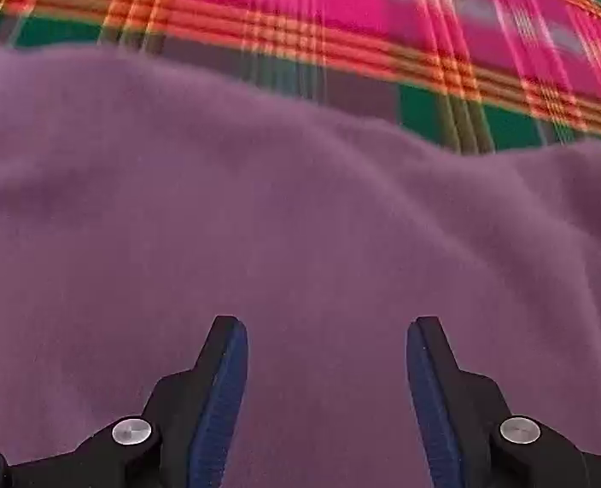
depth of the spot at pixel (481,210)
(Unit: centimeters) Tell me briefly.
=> From the lens, the spot at pixel (481,210) is about 18.7 centimeters away.
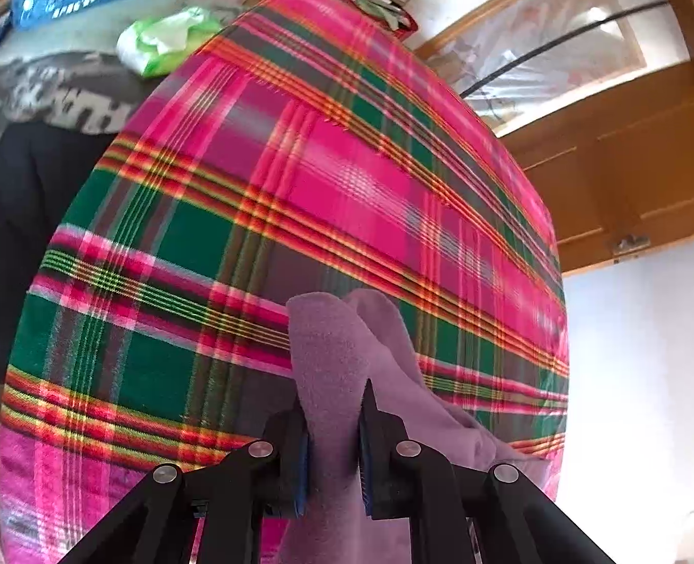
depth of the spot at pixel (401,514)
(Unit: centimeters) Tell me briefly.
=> From the lens, the spot at pixel (401,514) is about 6.0 centimeters away.
